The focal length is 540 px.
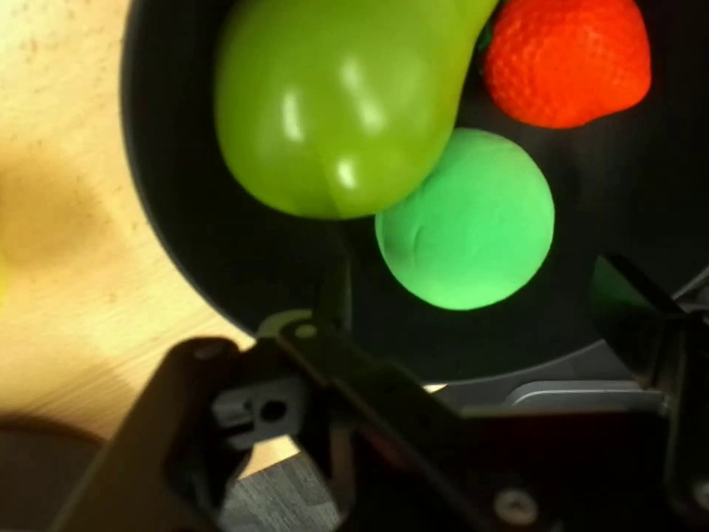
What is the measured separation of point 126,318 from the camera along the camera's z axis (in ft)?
0.80

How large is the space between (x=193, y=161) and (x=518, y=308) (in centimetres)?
12.3

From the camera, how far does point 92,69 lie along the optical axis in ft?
0.57

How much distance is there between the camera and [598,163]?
196mm

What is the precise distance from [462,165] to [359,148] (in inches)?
1.66

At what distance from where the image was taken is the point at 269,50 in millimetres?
123

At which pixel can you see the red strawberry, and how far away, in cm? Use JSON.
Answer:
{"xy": [566, 63], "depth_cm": 14.0}

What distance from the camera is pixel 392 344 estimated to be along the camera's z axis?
0.601 feet

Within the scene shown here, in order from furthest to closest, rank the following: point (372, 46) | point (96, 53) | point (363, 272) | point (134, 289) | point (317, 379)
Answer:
point (134, 289) > point (363, 272) > point (96, 53) > point (372, 46) > point (317, 379)

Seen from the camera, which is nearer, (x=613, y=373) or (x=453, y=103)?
(x=453, y=103)

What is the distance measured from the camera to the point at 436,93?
132 millimetres

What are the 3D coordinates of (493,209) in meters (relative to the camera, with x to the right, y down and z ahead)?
(0.041, -0.017, 0.156)

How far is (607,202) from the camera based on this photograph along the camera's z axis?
19.5 centimetres

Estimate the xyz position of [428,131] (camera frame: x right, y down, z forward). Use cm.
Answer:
(1.9, -3.4, 13.4)

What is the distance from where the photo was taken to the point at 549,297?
0.643 ft

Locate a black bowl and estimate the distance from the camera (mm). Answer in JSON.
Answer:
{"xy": [684, 148], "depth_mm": 169}

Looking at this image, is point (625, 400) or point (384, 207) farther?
point (625, 400)

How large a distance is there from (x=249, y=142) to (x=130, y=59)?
31 millimetres

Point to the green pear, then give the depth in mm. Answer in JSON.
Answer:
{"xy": [337, 111], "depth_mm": 125}

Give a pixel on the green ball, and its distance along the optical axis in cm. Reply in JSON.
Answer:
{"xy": [464, 220], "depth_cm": 15.6}

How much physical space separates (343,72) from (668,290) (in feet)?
0.42
